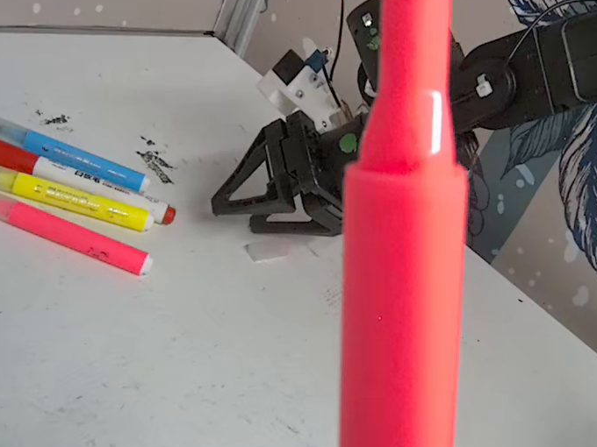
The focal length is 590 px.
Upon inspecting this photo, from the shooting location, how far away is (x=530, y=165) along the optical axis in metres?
0.696

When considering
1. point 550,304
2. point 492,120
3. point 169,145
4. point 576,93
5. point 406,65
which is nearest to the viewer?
point 406,65

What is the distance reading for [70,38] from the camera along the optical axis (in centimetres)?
68.1

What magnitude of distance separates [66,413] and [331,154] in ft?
0.771

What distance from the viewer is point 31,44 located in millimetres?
641

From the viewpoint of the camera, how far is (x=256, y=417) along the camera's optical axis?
402mm

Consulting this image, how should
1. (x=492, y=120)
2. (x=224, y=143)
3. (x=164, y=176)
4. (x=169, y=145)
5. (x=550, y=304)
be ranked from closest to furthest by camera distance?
(x=492, y=120)
(x=164, y=176)
(x=169, y=145)
(x=224, y=143)
(x=550, y=304)

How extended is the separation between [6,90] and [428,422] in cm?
57.7

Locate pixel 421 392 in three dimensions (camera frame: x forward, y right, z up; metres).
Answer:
(0.067, 0.014, -0.018)

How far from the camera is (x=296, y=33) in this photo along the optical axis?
0.865m

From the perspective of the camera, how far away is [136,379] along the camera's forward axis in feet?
1.278

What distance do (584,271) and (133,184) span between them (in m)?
0.522

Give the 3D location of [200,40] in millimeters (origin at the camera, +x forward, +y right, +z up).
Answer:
(831, -129, 238)

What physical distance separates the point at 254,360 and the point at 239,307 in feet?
0.160

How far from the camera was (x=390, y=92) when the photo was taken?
2.57 inches

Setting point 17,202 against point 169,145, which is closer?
point 17,202

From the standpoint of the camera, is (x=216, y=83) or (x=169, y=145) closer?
(x=169, y=145)

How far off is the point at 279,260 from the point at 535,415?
0.862 feet

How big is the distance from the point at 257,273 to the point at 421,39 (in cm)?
45.2

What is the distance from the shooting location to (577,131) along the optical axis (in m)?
0.652

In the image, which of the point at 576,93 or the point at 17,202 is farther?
the point at 17,202

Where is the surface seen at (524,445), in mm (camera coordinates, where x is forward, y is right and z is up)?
(481, 189, -171)

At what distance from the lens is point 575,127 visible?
2.141ft
